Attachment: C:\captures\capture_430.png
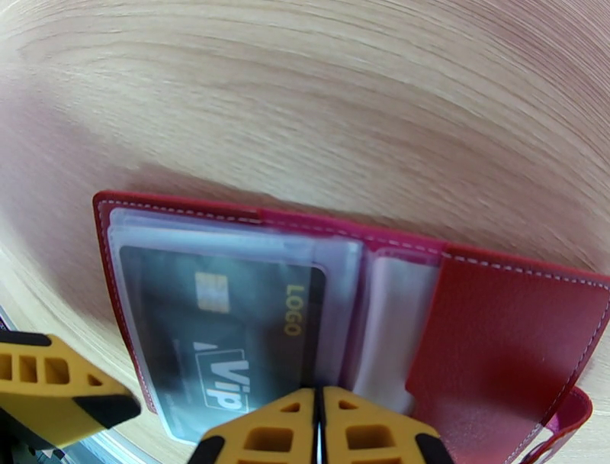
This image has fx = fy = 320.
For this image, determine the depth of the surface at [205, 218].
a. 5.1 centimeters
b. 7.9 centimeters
b

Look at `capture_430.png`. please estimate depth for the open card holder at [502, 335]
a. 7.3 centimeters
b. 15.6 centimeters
a

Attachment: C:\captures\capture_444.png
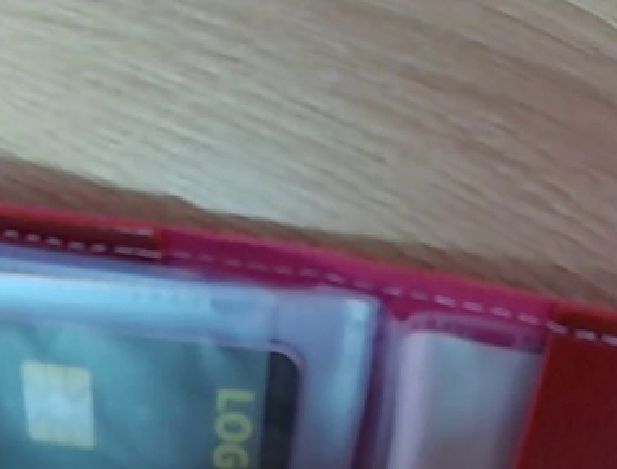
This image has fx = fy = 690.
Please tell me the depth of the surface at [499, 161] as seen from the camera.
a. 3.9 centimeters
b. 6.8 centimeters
b

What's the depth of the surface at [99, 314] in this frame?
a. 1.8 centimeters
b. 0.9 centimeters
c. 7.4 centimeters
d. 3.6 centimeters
c

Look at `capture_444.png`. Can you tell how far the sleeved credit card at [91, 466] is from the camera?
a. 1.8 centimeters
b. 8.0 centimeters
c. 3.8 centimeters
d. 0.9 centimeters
b

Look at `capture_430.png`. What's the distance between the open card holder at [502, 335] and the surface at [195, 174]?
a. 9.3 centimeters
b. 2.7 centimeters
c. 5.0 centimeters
a

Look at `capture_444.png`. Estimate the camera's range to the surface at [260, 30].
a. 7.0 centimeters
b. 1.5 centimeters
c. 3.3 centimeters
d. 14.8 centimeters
a

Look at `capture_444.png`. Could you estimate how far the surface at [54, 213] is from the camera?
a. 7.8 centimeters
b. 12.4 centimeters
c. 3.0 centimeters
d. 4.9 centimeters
a

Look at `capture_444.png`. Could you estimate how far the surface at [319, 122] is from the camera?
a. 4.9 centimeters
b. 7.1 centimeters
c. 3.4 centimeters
b

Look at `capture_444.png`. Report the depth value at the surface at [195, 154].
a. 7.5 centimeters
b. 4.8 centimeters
a

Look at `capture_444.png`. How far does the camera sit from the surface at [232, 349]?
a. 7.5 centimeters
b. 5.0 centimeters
a

